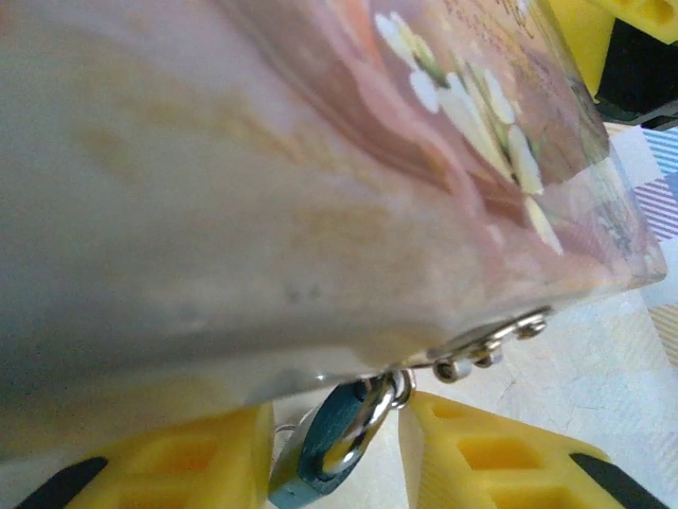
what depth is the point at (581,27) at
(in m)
roughly 0.178 meters
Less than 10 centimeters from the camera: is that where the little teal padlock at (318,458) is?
yep
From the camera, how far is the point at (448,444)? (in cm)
roughly 6.6 centimeters
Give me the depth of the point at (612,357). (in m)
roughly 0.367 meters
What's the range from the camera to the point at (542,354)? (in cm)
roughly 25.9 centimeters
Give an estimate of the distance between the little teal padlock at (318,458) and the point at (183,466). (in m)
roughly 0.028 meters
